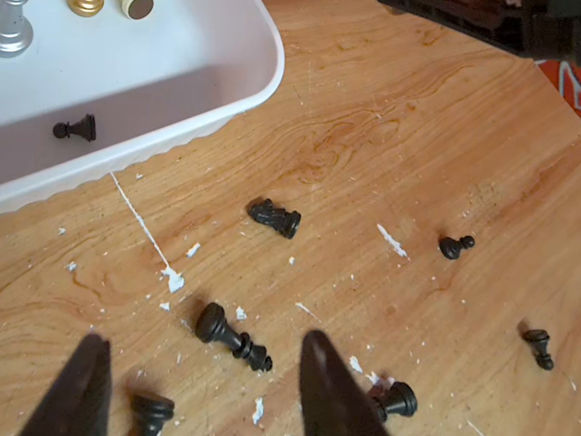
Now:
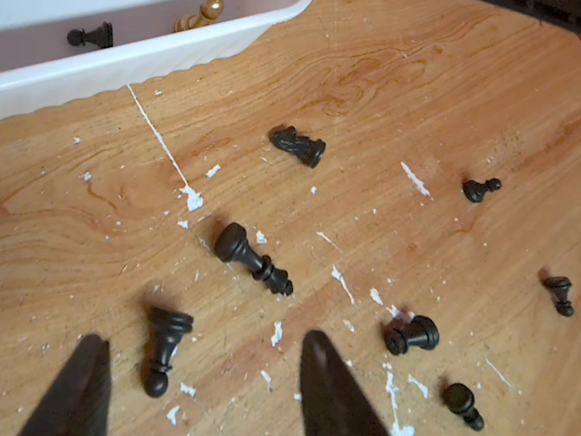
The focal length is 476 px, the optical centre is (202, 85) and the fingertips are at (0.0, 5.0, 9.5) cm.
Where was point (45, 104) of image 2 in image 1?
[31, 200]
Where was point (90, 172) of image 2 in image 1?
[75, 262]
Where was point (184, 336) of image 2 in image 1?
[166, 422]
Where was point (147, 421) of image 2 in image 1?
out of view
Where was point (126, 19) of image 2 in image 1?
[107, 107]
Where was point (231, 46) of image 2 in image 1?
[207, 128]
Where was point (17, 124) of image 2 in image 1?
[4, 221]
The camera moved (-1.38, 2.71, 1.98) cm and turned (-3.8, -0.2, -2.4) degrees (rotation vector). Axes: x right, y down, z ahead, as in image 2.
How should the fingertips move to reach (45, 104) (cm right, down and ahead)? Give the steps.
Match in image 1: (31, 200)
Lens distortion: small, but non-square pixels can throw off triangulation
Estimated depth ≈ 22.3 cm
Right of the camera = (x − centre x) × depth / focal length = (45 − 202) × 22.3 / 476 = -7.4 cm
Down from the camera = (y − centre y) × depth / focal length = (104 − 85) × 22.3 / 476 = 0.9 cm
From the fingertips = (right, down, depth) − fingertips = (-7.4, 0.9, 22.3) − (0.0, 5.0, 9.5) = (-7.4, -4.1, 12.8) cm
Between the fingers? no
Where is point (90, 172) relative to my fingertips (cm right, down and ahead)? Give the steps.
Match in image 1: (75, 262)
Lens distortion: small, but non-square pixels can throw off triangulation
Estimated depth ≈ 23.7 cm
Right of the camera ≈ -5.6 cm
Down from the camera ≈ 4.1 cm
From the fingertips = (right, down, depth) − fingertips = (-5.6, 4.1, 23.7) − (0.0, 5.0, 9.5) = (-5.6, -0.9, 14.2) cm
Between the fingers? no
